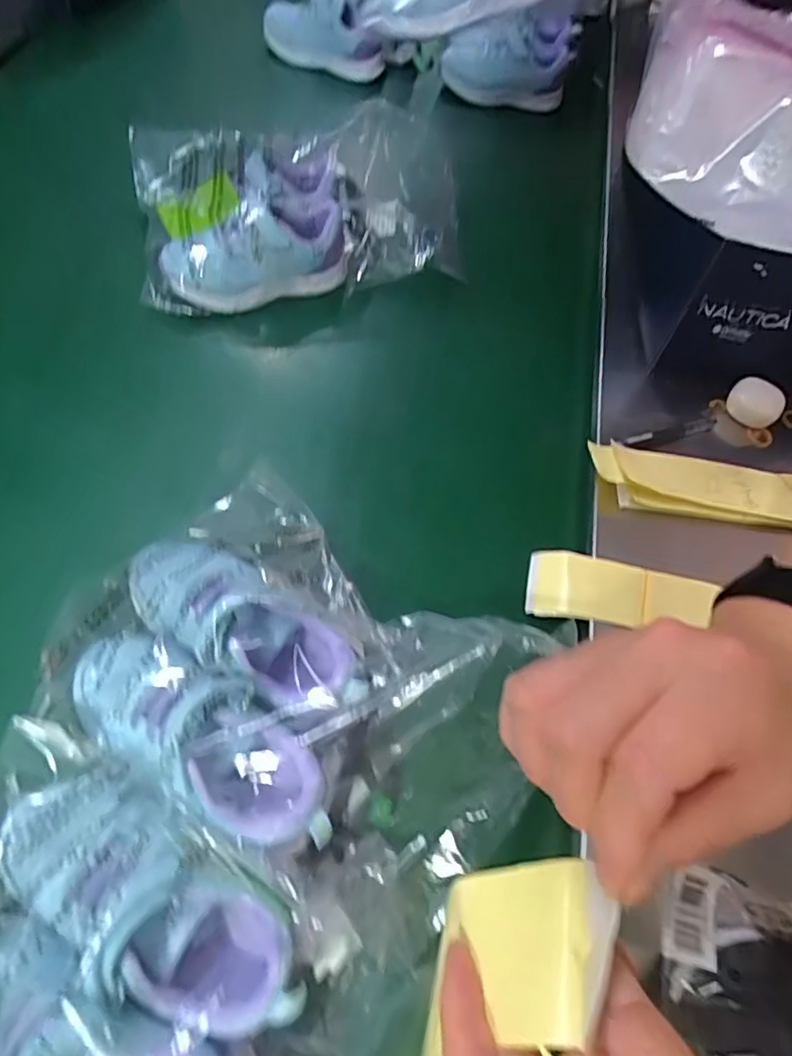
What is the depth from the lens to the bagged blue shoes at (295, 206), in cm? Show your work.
Opposite edges: (146, 230), (455, 194)
Physical span across the line of sight: about 33.0 cm
Apparent span = sqrt((455 - 146)^2 + (230 - 194)^2) = 311 px
Focal length: about 580 px
Depth = focal length * physical span / apparent span = 580 * 33.0 / 311 = 61.5 cm
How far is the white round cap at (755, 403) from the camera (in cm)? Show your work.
Opposite edges: (725, 404), (786, 403)
Physical span across the line of sight: about 5.7 cm
Apparent span = sqrt((786 - 725)^2 + (404 - 403)^2) = 61 px
Depth = focal length * physical span / apparent span = 580 * 5.7 / 61 = 54.2 cm
